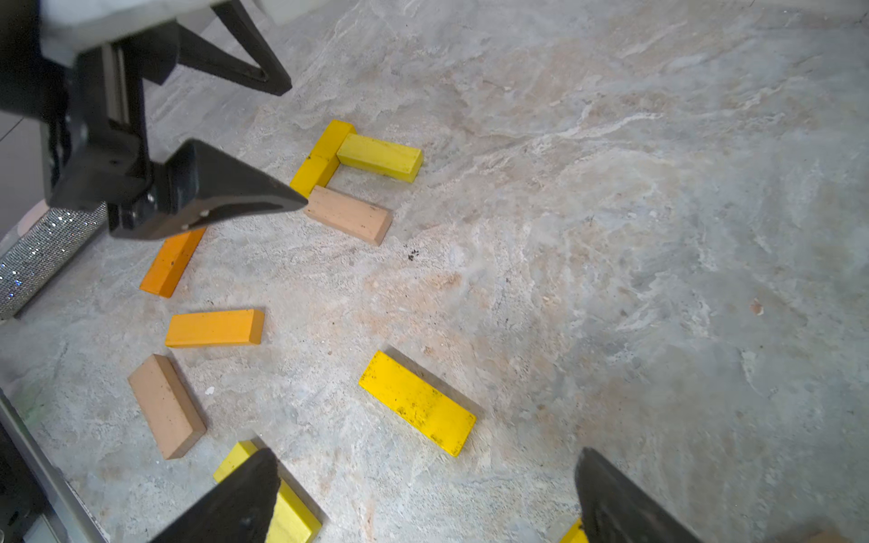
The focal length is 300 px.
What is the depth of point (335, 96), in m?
0.389
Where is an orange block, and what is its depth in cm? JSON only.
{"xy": [161, 279], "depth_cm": 32.2}
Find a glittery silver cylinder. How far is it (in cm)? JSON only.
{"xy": [59, 234], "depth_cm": 34.9}
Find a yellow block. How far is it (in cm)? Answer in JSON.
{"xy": [432, 413], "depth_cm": 22.6}
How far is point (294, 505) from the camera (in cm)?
22.6
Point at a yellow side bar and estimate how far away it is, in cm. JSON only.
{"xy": [218, 326], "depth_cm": 28.8}
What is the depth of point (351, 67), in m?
0.402
